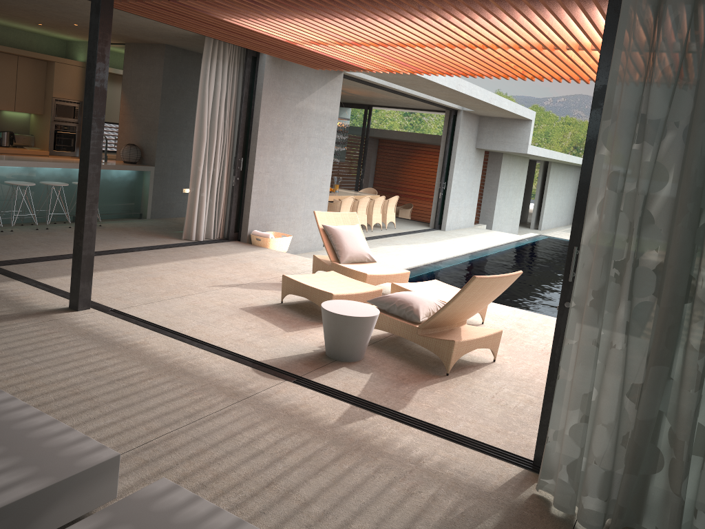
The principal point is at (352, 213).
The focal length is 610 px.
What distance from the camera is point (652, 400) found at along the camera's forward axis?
2.75m

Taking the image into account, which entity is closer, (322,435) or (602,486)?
(602,486)

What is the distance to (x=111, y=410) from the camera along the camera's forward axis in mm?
3470

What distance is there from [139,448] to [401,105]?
1498 cm

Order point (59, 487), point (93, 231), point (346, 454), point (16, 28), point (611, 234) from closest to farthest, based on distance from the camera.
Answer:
1. point (59, 487)
2. point (611, 234)
3. point (346, 454)
4. point (93, 231)
5. point (16, 28)

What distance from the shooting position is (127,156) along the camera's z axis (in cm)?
1022

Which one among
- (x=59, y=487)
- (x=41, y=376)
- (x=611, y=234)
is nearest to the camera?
(x=59, y=487)

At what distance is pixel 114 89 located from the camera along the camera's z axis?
39.6ft

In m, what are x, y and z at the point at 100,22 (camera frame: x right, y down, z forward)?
(-2.02, -1.53, 4.87)

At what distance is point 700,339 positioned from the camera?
8.62 feet

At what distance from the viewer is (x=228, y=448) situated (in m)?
3.22

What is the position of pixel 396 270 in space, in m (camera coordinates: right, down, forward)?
(0.53, 0.68, 7.24)

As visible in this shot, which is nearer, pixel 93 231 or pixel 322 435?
pixel 322 435

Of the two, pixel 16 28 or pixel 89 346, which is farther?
pixel 16 28

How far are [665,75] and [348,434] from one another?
2512 millimetres

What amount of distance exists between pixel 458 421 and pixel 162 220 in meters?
7.66

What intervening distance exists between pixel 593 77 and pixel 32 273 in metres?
6.46

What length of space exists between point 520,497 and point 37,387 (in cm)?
283

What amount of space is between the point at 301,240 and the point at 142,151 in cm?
314

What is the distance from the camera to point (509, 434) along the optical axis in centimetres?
385

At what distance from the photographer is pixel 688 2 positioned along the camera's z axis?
8.74ft

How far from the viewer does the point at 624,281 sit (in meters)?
2.80

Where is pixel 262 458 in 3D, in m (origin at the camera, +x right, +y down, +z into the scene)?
(-0.47, 1.27, 3.16)
